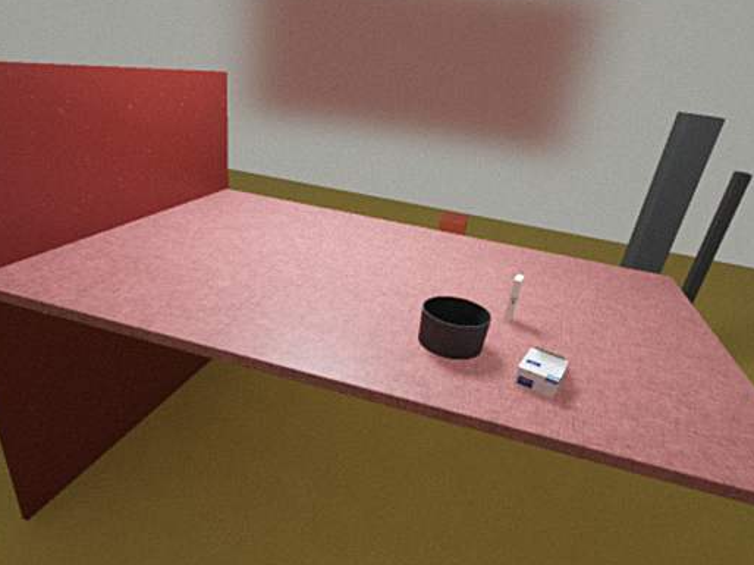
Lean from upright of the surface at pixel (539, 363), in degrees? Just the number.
90
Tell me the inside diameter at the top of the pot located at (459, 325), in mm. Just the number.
156
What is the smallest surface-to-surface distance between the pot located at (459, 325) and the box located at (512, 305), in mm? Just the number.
140
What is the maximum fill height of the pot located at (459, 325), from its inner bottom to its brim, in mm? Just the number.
83
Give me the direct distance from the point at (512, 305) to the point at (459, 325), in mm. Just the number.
166
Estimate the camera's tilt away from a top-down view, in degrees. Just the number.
67
